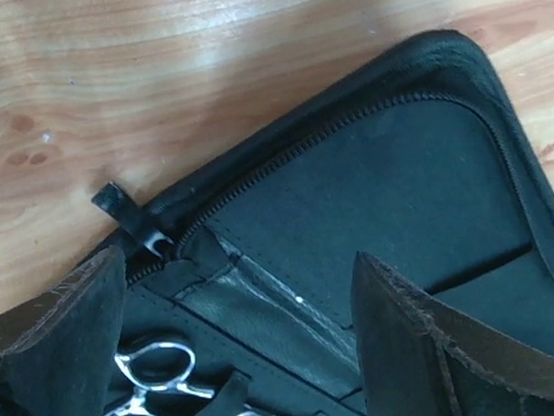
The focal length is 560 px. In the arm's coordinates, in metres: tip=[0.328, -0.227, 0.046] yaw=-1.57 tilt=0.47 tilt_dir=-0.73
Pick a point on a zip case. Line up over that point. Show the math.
Zip case: pixel (390, 172)
Spot straight below the gripper: (214, 219)
Gap right in the picture ~ 0.054 m
Gap up in the picture ~ 0.011 m
Picture right, in the arm's axes = (cos(yaw), sin(yaw)) = (cos(-1.57), sin(-1.57)) = (0.001, -1.000)
Picture up, in the arm's axes = (-sin(yaw), cos(yaw)) = (1.000, 0.001)
Move = gap right * picture right + gap up * picture up = 0.054 * (0.001, -1.000) + 0.011 * (1.000, 0.001) = (0.011, -0.054) m
New position = tip + move = (0.328, -0.227) + (0.011, -0.054) = (0.339, -0.281) m
Length of the move = sqrt(0.011**2 + (-0.054)**2) = 0.055 m
Lined up before the move (within 0.02 m)? 0.055 >= 0.02, so no
